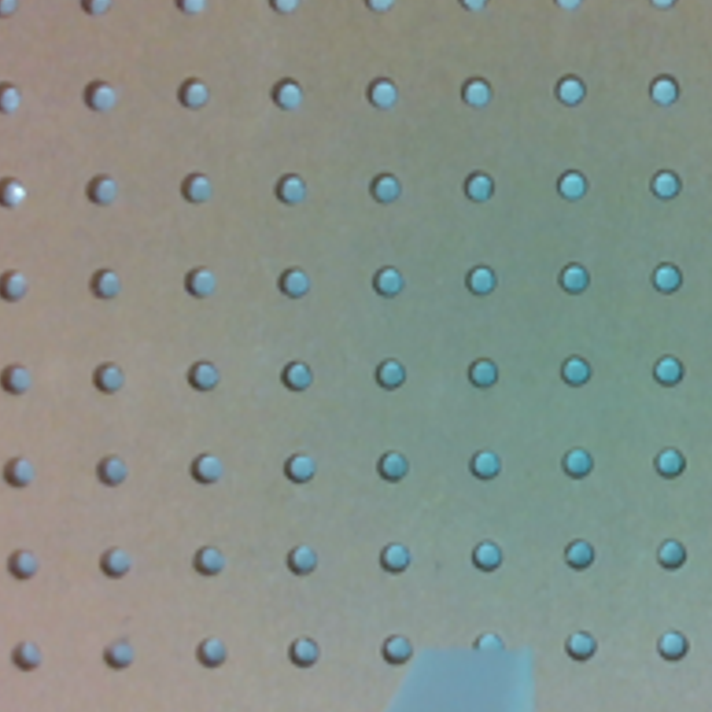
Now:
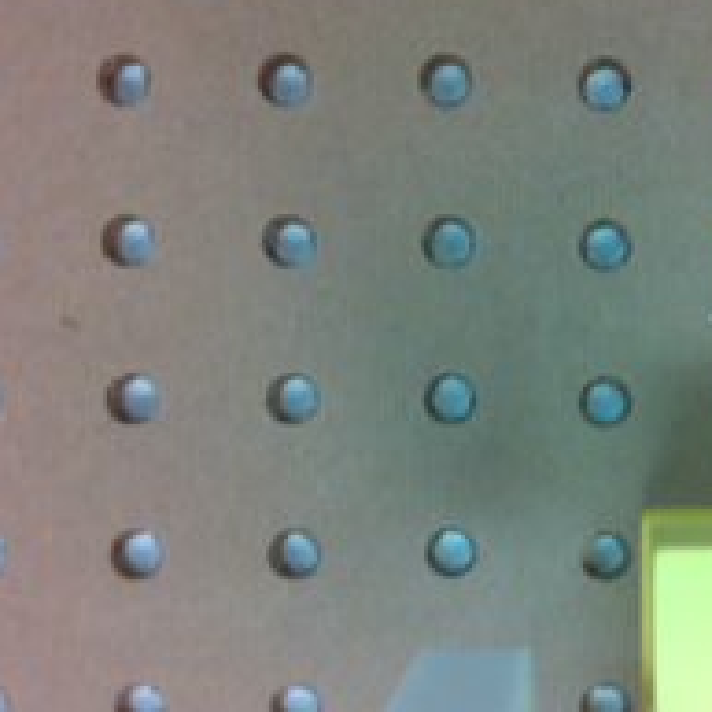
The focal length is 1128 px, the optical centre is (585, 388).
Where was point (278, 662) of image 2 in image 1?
out of view
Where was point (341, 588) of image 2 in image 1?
out of view
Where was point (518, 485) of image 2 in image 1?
out of view
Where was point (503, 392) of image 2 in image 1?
out of view
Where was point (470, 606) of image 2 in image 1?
out of view
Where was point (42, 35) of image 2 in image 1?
out of view
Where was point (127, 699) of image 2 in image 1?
out of view
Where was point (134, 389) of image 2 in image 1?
out of view
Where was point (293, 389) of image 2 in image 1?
out of view
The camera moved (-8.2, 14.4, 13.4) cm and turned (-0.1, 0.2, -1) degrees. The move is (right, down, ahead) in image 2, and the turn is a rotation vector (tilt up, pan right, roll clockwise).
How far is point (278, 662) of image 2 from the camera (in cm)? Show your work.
Match in image 1: out of view, so can't triangulate
Depth ≈ 18.5 cm
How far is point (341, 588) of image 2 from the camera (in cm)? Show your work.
Match in image 1: out of view, so can't triangulate
Depth ≈ 18.4 cm
